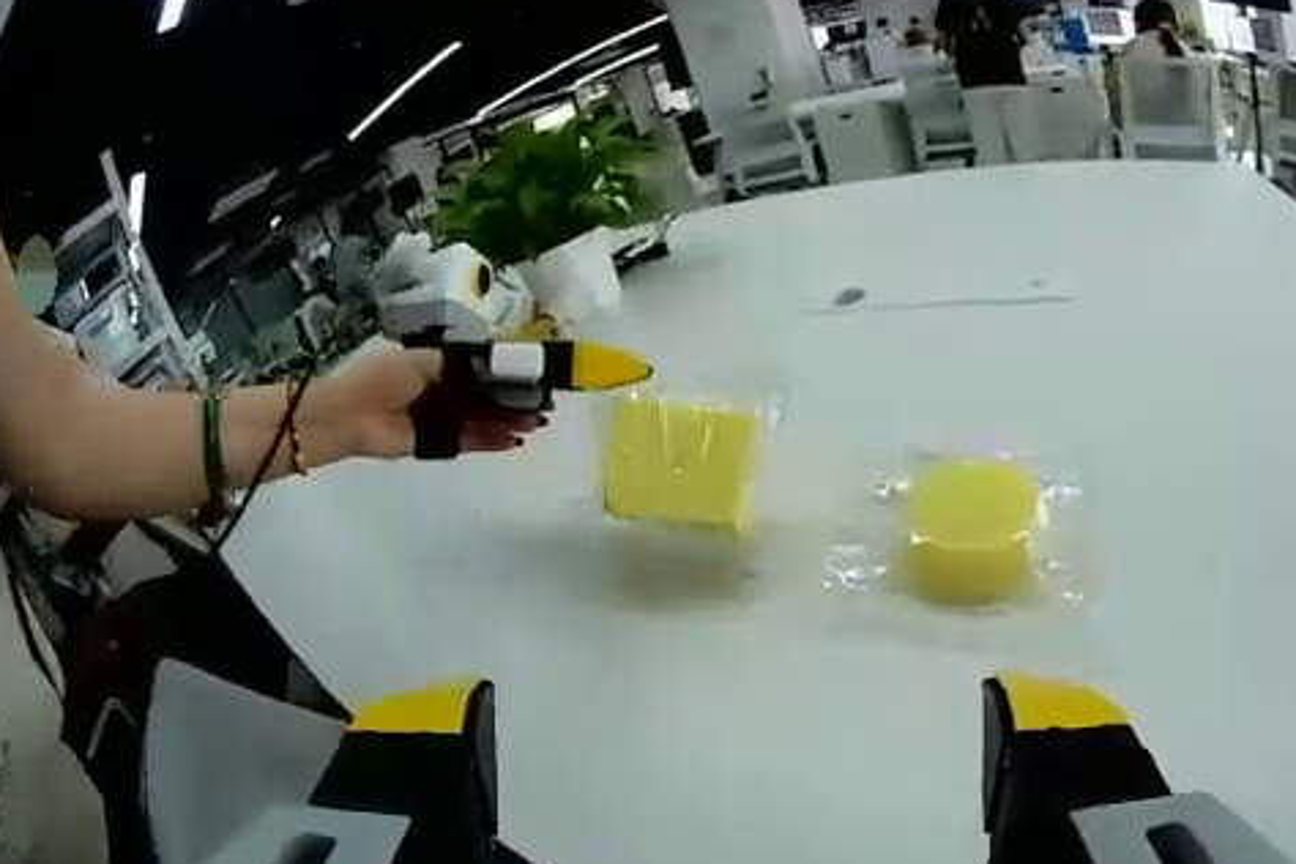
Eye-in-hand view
Q1. Which is more close to camera, the square block at (682, 460) or the round block at (977, 529)? Reply in plain English.
A1. the round block

Q2. In this image, is the square block at (682, 460) narrower than 6 inches?
A2. yes

Q3. What distance is the potted plant at (542, 198) from the camera at? Reply in plain English.
A3. Approximately 27.6 inches.

Q4. Quick check: how far is the square block at (682, 460) from the potted plant at (542, 198)? Reply in plain English.
A4. That's roughly 21.0 inches.

